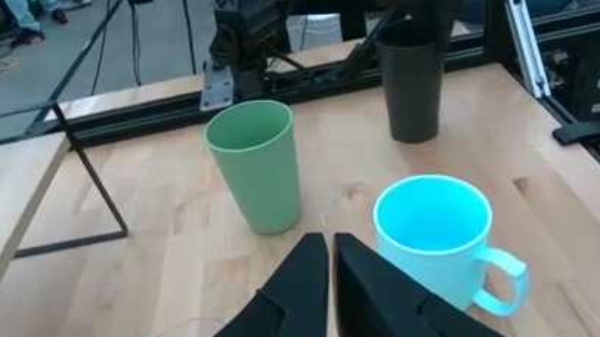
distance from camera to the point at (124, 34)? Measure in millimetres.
The camera is 3646 mm from the point at (124, 34).
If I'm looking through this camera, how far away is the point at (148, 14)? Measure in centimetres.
Approximately 390.2 cm.
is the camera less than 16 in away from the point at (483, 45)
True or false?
False
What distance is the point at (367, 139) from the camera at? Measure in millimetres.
About 612 mm.
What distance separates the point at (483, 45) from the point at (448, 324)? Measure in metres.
Around 0.736 m.
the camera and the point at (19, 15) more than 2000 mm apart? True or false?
True
